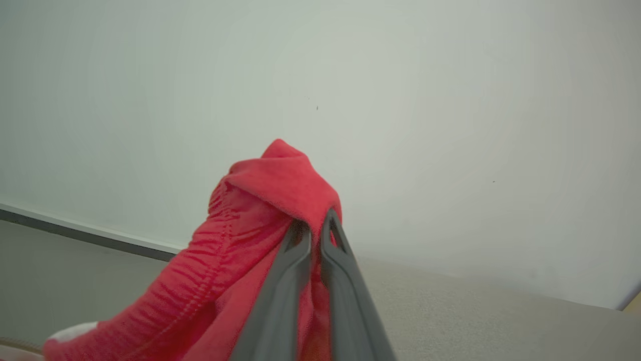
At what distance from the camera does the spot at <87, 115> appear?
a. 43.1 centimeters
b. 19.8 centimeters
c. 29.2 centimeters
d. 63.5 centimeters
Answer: d
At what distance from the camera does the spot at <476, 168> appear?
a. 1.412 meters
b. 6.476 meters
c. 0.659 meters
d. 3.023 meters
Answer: c
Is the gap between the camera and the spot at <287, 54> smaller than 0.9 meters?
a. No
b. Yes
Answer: b
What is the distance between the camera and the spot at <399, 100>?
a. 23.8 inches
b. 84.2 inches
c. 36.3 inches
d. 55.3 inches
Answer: a
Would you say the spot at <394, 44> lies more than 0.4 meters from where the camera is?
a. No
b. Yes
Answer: b
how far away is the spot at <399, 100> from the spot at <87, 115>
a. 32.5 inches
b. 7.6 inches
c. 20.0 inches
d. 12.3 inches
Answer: a
